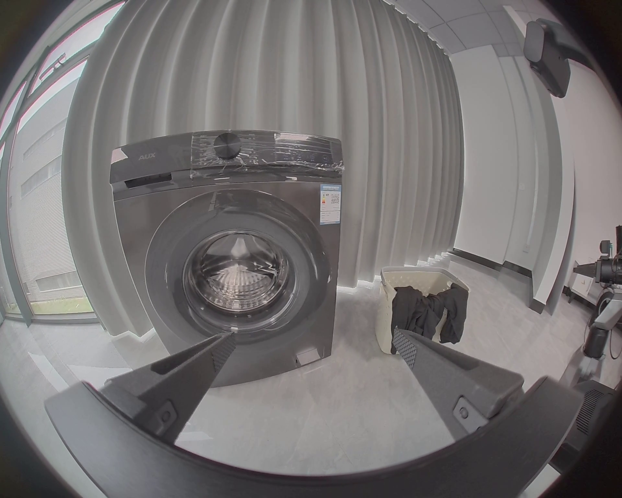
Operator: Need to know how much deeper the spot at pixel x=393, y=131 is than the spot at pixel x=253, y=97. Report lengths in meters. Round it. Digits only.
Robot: 0.37
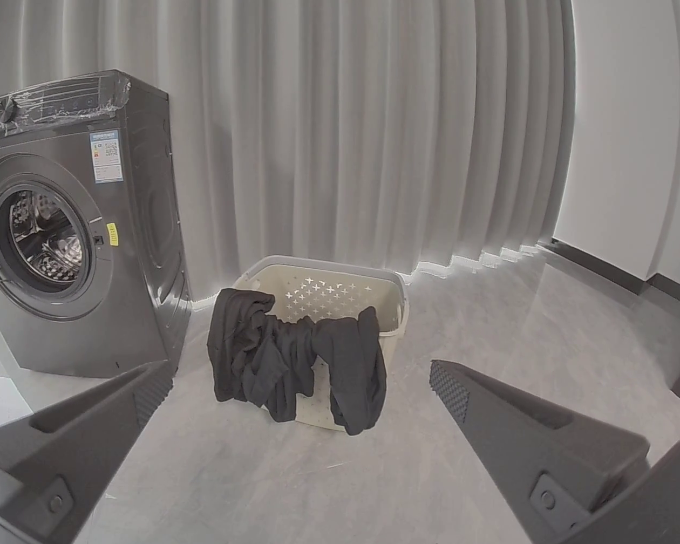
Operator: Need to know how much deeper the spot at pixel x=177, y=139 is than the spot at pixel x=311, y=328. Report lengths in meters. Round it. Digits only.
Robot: 0.24
